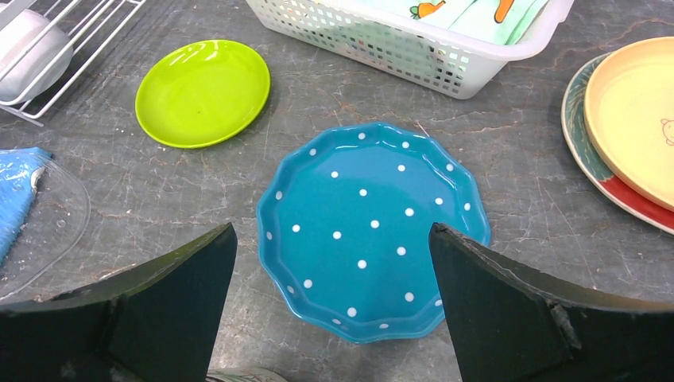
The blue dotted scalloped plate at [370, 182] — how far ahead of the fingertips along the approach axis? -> 5.1 inches
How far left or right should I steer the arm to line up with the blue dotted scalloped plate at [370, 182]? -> 1.4 inches right
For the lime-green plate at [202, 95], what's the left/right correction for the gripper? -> 5.9 inches left
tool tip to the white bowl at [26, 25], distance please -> 17.1 inches
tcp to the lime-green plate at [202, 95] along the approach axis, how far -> 9.9 inches
